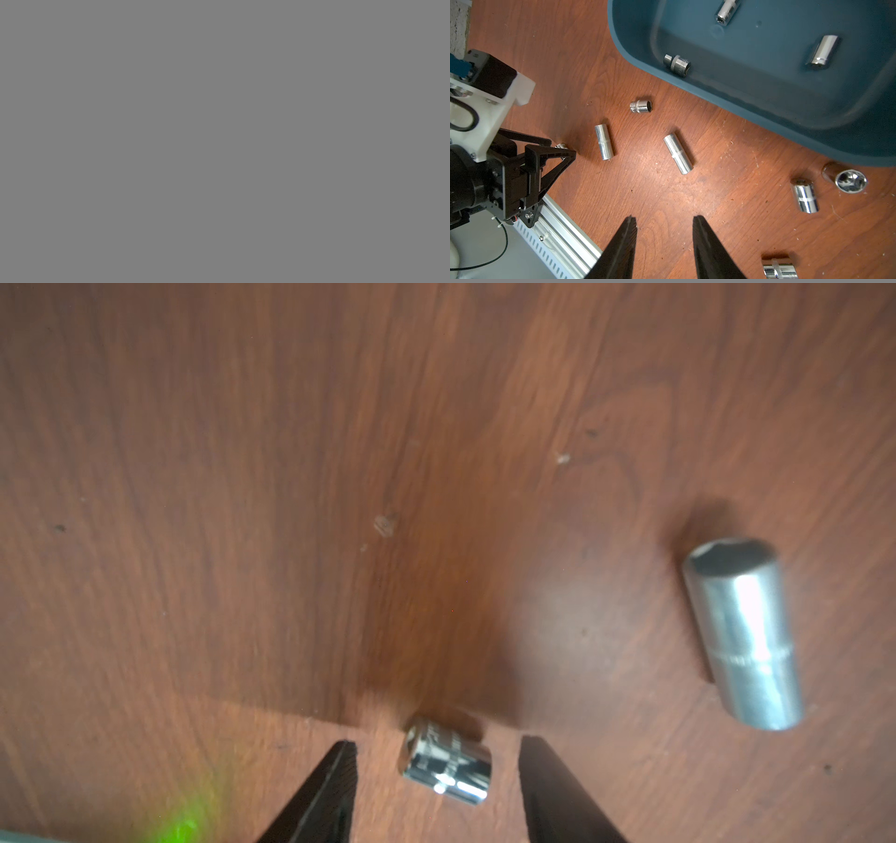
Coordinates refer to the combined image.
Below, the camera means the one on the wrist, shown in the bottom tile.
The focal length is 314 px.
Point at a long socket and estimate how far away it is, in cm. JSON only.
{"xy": [742, 631], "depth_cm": 7.4}
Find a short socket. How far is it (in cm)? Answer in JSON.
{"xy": [447, 764], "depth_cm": 9.5}
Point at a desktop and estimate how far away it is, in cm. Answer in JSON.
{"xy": [242, 477], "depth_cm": 7.9}
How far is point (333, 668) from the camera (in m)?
0.101
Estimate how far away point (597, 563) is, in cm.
8.4
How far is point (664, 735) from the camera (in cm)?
10.6
